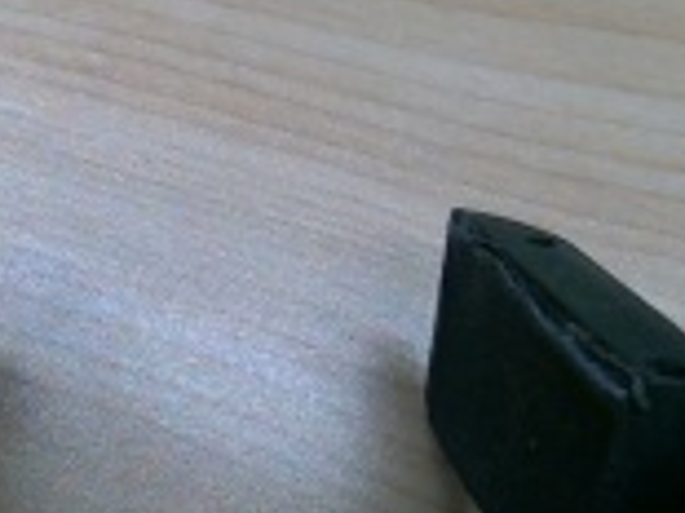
Along the viewing direction, how far away is the spot at (x=475, y=59)? Answer in mm. A rough figure will do. Approx. 140 mm.
which one is more distant the spot at (x=178, y=77) or the spot at (x=673, y=28) The spot at (x=673, y=28).
I'd like the distance from the camera to the spot at (x=59, y=223). Answer in mm. A rough figure will do. Approx. 115 mm.
how far away is the spot at (x=293, y=289) from the camera in this shot
Answer in mm. A rough figure will do. Approx. 117 mm.
What's the depth of the spot at (x=15, y=241) in this frame? Answer in mm. A rough figure will do. Approx. 113 mm.
Is the spot at (x=501, y=351) less than 50 mm away from where the picture was taken? (yes/no) No.
